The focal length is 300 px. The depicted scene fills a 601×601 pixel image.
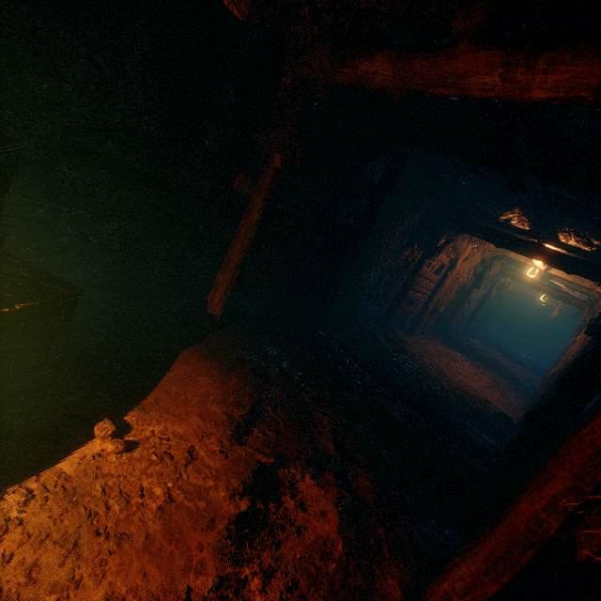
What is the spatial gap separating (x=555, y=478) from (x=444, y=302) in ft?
35.2

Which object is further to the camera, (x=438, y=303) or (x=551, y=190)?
(x=438, y=303)

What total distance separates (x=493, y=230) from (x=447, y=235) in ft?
4.69

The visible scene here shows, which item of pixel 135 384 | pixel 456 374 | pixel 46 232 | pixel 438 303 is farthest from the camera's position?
pixel 438 303

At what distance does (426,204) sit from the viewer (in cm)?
800

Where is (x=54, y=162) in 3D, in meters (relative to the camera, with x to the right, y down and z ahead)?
(-2.61, -1.46, 3.19)

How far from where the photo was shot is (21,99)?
8.95 feet

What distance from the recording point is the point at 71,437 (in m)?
2.36

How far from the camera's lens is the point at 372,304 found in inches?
399

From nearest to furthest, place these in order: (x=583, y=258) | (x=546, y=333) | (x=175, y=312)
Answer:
(x=175, y=312)
(x=583, y=258)
(x=546, y=333)

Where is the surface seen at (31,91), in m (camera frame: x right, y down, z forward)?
(-2.45, -1.90, 2.73)

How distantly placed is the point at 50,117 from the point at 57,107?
13cm

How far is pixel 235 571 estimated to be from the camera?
2.10 metres

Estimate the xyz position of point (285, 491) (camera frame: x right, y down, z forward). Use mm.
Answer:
(-133, 1743, 2740)

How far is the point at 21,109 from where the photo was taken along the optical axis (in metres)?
2.77

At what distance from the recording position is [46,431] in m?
2.31

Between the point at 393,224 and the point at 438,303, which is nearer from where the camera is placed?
the point at 393,224

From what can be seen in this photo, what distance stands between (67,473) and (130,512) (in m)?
0.52

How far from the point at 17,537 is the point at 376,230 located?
7.11 m

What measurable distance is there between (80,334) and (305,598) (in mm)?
3373

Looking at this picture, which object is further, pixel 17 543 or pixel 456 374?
pixel 456 374

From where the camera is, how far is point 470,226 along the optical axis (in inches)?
305

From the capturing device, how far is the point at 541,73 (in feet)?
6.35
